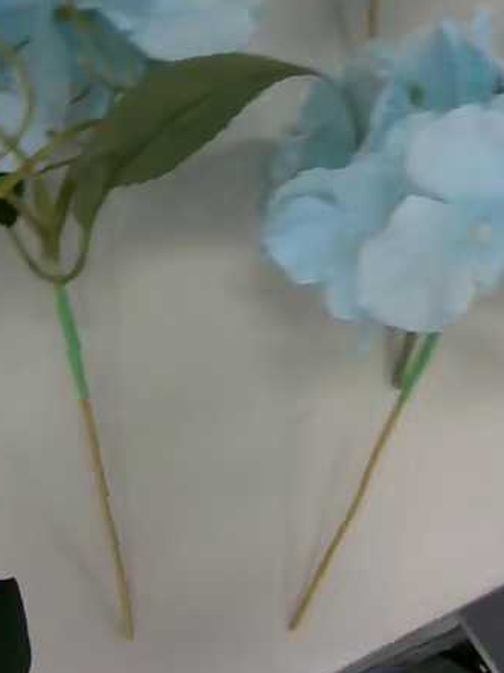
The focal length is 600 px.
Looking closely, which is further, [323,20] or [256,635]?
[256,635]

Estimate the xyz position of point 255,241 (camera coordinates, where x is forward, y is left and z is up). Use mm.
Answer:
(252, -1, 40)

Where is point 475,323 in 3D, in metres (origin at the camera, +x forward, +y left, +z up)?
(0.316, -0.121, 0.007)

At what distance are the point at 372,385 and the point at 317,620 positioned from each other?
0.418 ft

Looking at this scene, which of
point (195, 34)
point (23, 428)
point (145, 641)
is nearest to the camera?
point (195, 34)

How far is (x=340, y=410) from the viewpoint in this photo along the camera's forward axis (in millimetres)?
291

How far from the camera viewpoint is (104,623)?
264 millimetres

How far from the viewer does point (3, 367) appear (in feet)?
0.731

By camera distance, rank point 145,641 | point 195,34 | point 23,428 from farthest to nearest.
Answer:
point 145,641
point 23,428
point 195,34

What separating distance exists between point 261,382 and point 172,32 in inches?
5.89

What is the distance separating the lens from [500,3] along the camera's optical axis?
0.276m

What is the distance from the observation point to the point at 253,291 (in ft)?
0.843

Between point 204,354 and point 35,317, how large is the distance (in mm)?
68

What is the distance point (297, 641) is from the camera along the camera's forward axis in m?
0.314

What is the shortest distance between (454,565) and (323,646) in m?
0.092

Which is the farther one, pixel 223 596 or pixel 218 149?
pixel 223 596

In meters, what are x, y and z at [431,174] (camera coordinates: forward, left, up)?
(0.158, -0.049, 0.044)

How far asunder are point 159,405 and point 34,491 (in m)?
0.056

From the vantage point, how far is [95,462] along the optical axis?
245 millimetres

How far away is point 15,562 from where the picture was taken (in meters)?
0.242

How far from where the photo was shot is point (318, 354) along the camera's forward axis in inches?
10.95

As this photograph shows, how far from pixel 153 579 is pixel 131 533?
26 millimetres
